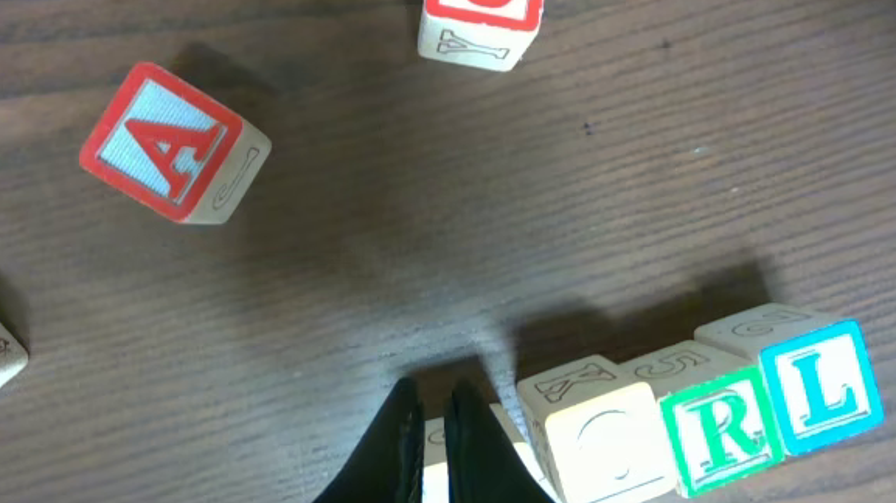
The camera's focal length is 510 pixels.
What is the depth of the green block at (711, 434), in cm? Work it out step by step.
Physical size ≈ 2.9 cm
Edges: (673, 449), (772, 413)
Apparent size = sqrt((772 - 673)^2 + (449 - 413)^2) = 105 px
Depth = focal length * physical size / apparent size = 510 * 2.9 / 105 = 14.1 cm
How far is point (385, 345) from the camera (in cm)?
15.3
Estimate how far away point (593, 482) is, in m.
0.128
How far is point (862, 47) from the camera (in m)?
0.168
